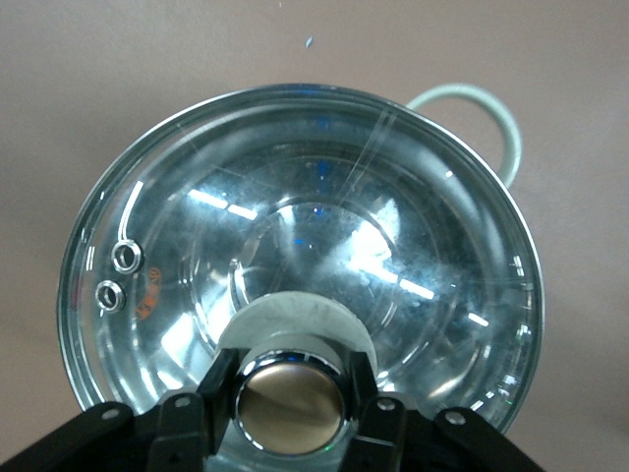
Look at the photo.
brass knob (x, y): (292, 405)
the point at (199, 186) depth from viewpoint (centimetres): 19.5
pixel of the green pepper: not in the image
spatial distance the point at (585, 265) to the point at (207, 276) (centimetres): 31.3
